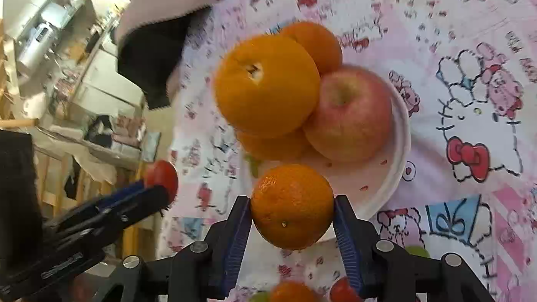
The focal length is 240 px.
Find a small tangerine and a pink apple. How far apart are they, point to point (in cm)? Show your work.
Small tangerine: at (291, 205), depth: about 10.3 cm
Pink apple: at (349, 113), depth: about 17.6 cm
Gap across the image: about 6.6 cm
Depth gap = 17.6 - 10.3 = 7.3 cm
Distance = sqrt(gap across the image^2 + depth gap^2) = sqrt(6.6^2 + 7.3^2) = 9.8 cm
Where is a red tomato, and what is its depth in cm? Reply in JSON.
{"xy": [345, 294], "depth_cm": 16.4}
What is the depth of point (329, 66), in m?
0.21
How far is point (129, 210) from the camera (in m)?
0.12
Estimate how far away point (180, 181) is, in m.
0.39
